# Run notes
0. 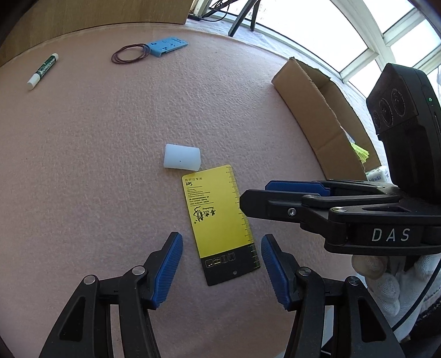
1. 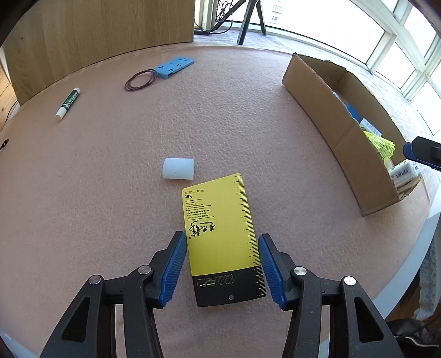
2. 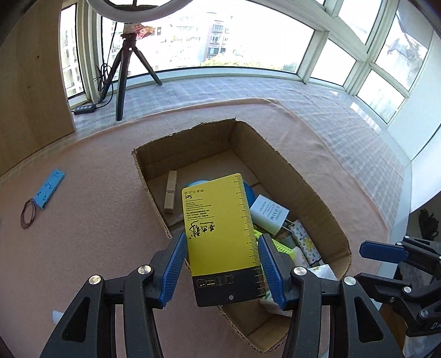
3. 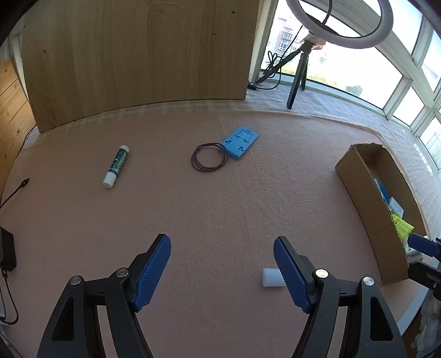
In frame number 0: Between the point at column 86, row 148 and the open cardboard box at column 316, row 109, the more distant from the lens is the open cardboard box at column 316, row 109.
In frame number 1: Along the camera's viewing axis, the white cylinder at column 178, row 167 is 6.3 in out.
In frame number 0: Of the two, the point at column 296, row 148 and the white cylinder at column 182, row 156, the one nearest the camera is the white cylinder at column 182, row 156.
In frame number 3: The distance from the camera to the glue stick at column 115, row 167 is 8.8 in.
